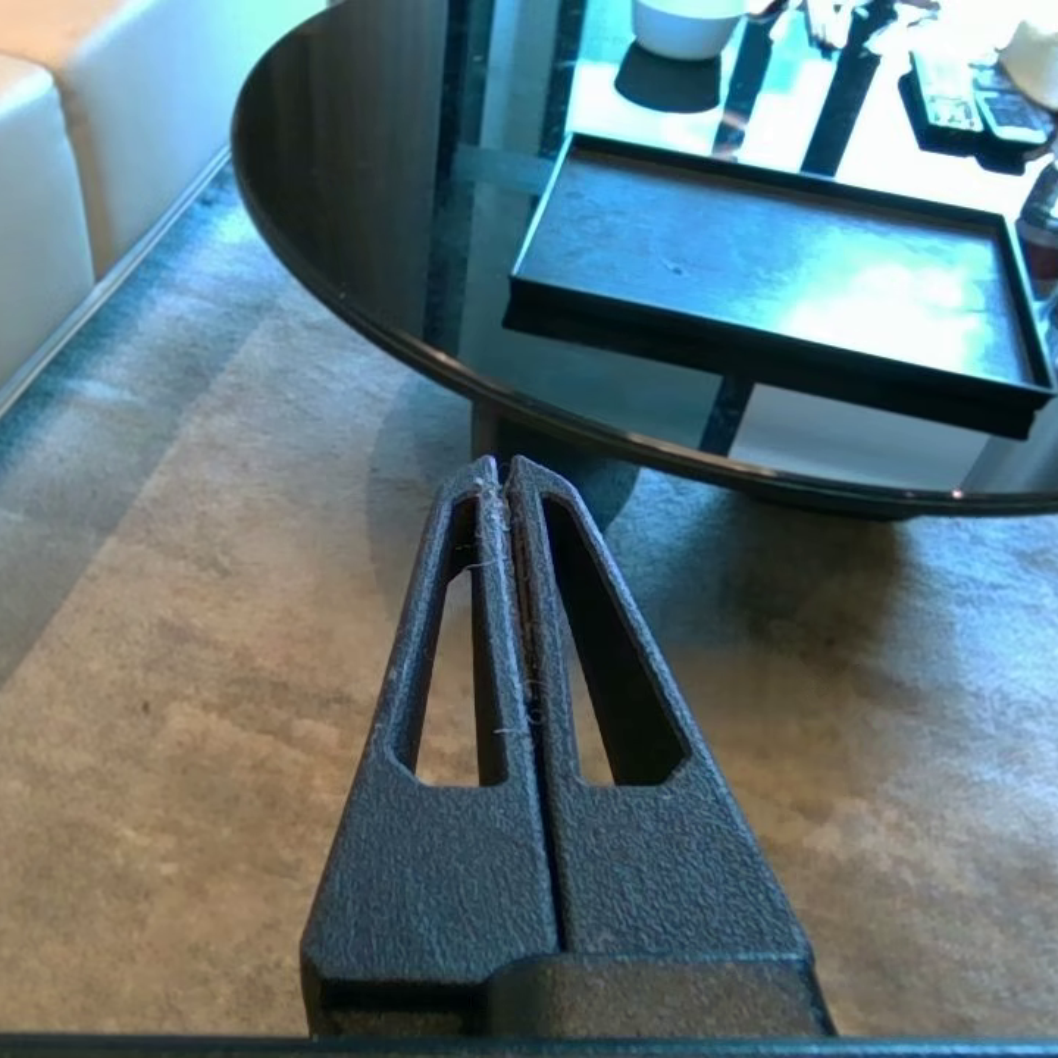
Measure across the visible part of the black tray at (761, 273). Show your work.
True span ≈ 36.2 cm
Endpoints: (531, 224), (1037, 332)
Span in the image = √((1037 - 531)² + (332 - 224)²) = 517 px
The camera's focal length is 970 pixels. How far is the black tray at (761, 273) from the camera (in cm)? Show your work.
Distance from the camera = focal length × true span / span in the image = 970 × 36.2 / 517 = 67.9 cm
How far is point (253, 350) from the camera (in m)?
1.314
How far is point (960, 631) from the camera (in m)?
1.047
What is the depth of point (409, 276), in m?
0.677
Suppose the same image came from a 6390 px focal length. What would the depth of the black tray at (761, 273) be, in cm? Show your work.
Distance from the camera = focal length × true span / span in the image = 6390 × 36.2 / 517 = 447.4 cm
